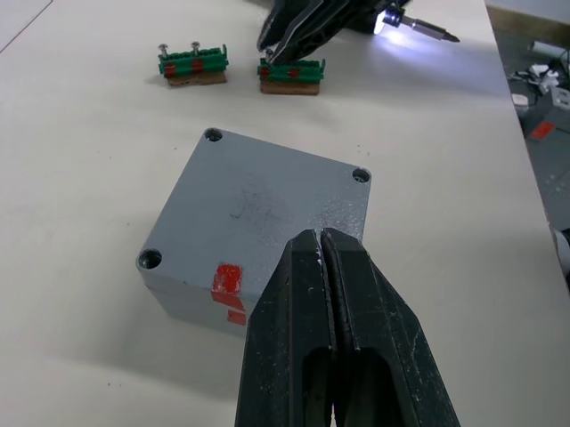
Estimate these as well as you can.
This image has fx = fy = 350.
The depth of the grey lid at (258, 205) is 13.8 cm.
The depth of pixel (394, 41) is 31.5 cm.
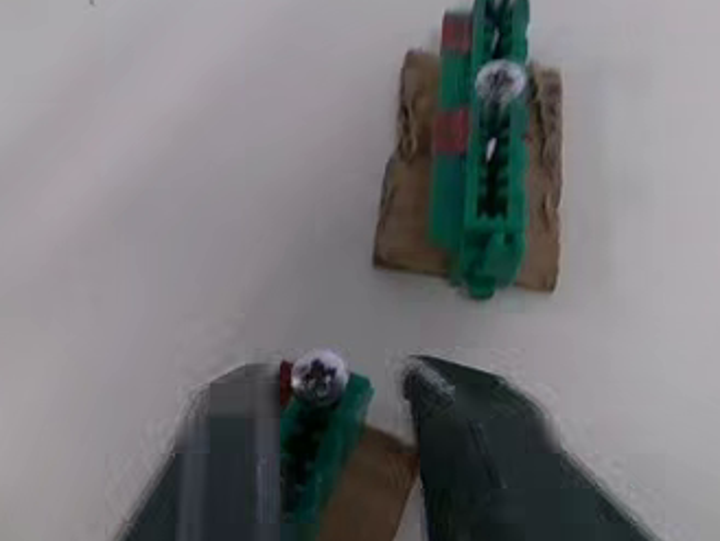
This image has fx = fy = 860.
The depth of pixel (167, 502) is 7.3 cm.
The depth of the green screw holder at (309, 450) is 9.9 cm.
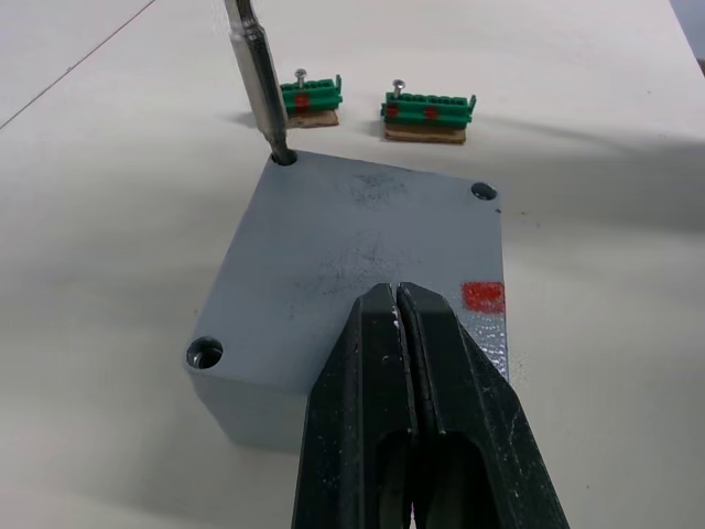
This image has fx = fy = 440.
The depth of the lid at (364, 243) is 11.7 cm.
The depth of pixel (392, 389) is 6.4 cm.
